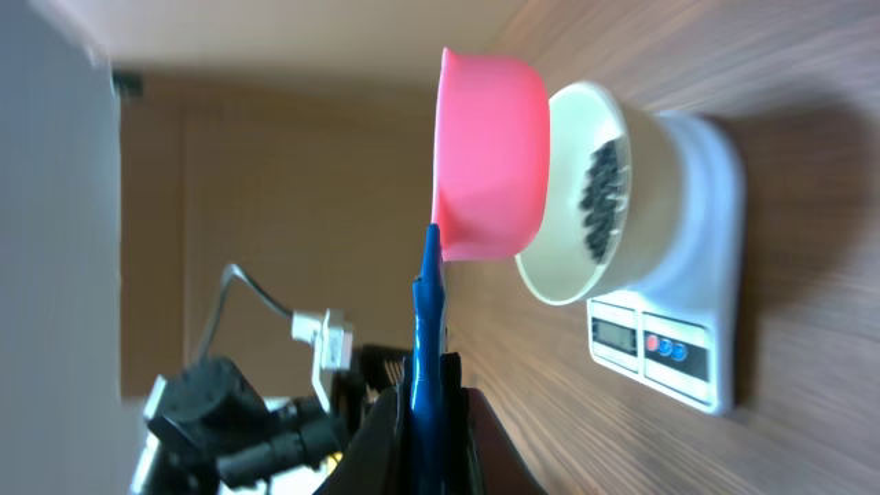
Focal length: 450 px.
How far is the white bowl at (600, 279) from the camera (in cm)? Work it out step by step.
Real size ≈ 13.2 cm
Edge pixels: (584, 298), (626, 104)
Size in the image = √((626 - 584)² + (298 - 104)²) = 198 px
Depth = focal length · real size / size in the image = 450 · 13.2 / 198 = 30.0 cm
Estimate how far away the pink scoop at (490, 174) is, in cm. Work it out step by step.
Real size ≈ 6.3 cm
Edge pixels: (488, 257), (495, 57)
Size in the image = √((495 - 488)² + (257 - 57)²) = 200 px
Depth = focal length · real size / size in the image = 450 · 6.3 / 200 = 14.2 cm
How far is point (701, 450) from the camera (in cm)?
32.6
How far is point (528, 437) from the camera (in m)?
0.602
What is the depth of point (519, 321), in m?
0.647
